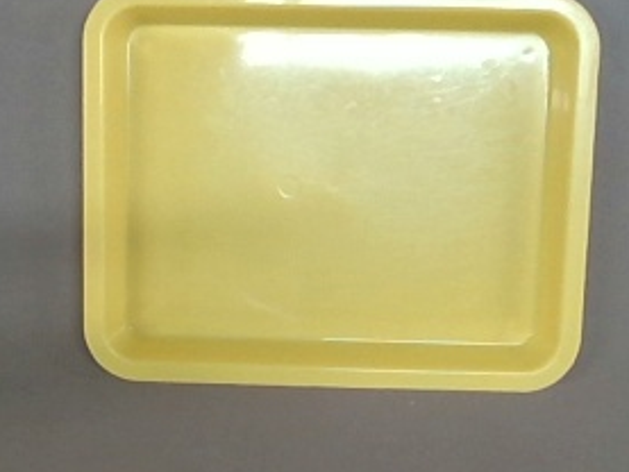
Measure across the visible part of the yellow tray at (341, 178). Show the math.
True span ≈ 33.1 cm
Opposite edges: (84, 182), (588, 192)
Apparent span = sqrt((588 - 84)^2 + (192 - 182)^2) = 504 px
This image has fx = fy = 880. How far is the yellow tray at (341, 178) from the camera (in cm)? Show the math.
Depth = focal length * true span / apparent span = 880 * 33.1 / 504 = 57.8 cm
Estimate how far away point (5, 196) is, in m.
0.61
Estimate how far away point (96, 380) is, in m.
0.62
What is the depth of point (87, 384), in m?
0.62
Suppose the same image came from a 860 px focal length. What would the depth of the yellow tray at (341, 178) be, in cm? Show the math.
Depth = focal length * true span / apparent span = 860 * 33.1 / 504 = 56.5 cm
